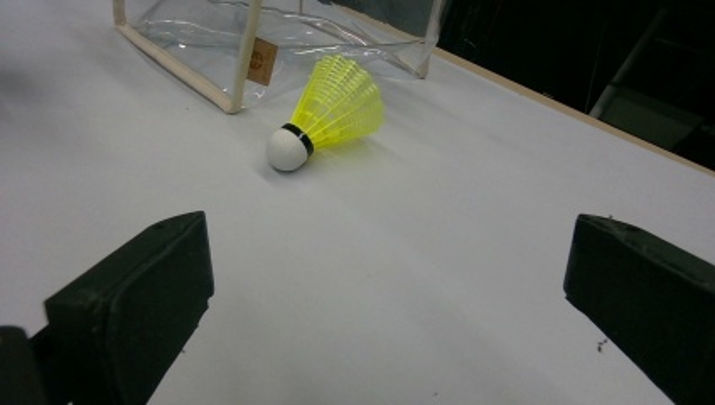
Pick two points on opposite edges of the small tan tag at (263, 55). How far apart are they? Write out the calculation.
Actual size ~ 3.2 cm
Edge pixels: (256, 83), (267, 41)
Apparent size = sqrt((267 - 256)**2 + (83 - 41)**2) = 43 px
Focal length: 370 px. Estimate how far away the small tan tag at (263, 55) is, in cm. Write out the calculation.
Distance from the camera = focal length * actual size / apparent size = 370 * 3.2 / 43 = 27.5 cm
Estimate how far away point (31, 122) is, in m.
0.234
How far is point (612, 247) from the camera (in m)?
0.073
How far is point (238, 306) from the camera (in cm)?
16.2
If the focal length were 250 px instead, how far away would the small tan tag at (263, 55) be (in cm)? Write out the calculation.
Distance from the camera = focal length * actual size / apparent size = 250 * 3.2 / 43 = 18.6 cm
